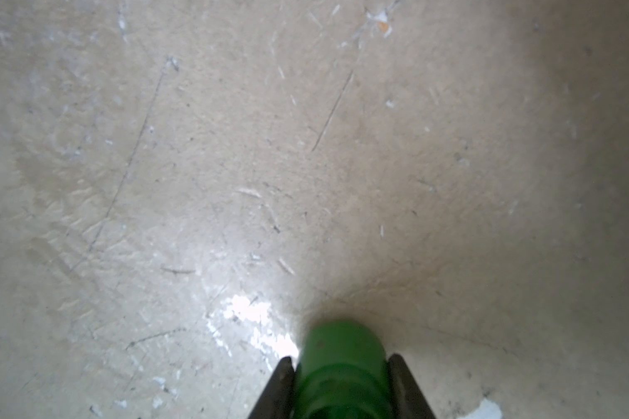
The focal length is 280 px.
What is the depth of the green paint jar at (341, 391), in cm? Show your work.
True size ≈ 2.6 cm
Edge pixels: (294, 391), (389, 391)
Apparent size = 389 - 294 = 95 px
Distance from the camera = focal length × true size / apparent size = 280 × 2.6 / 95 = 7.7 cm
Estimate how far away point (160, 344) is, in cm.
10.8
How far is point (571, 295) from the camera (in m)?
0.099
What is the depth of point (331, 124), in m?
0.090
